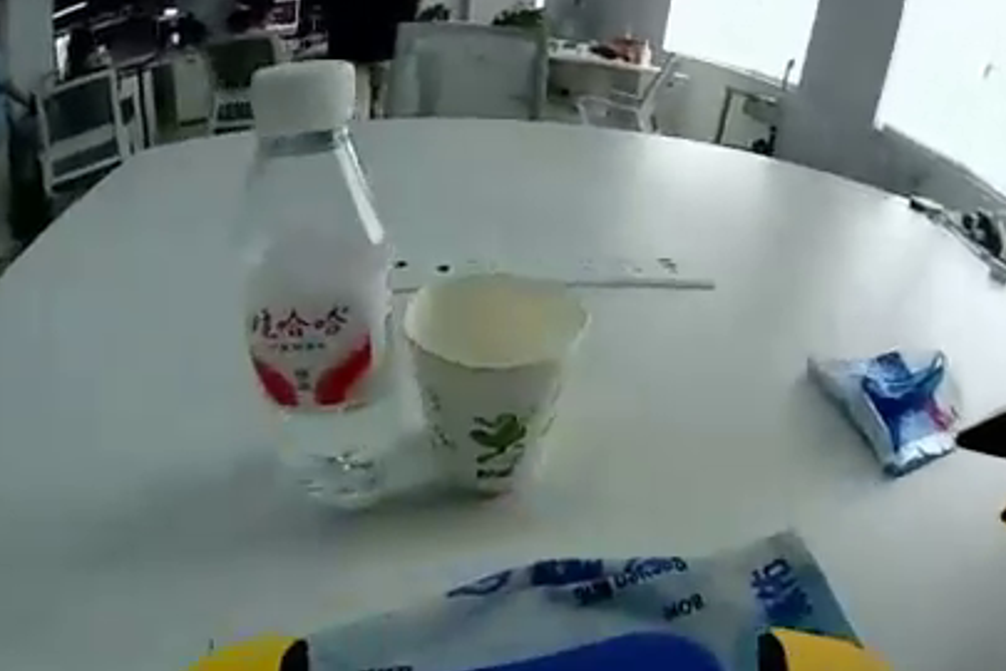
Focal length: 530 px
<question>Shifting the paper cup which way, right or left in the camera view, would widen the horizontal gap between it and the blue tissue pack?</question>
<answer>Left</answer>
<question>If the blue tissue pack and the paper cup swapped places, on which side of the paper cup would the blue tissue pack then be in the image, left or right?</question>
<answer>Left</answer>
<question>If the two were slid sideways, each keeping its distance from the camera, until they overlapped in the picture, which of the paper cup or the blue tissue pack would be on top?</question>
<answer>The paper cup</answer>
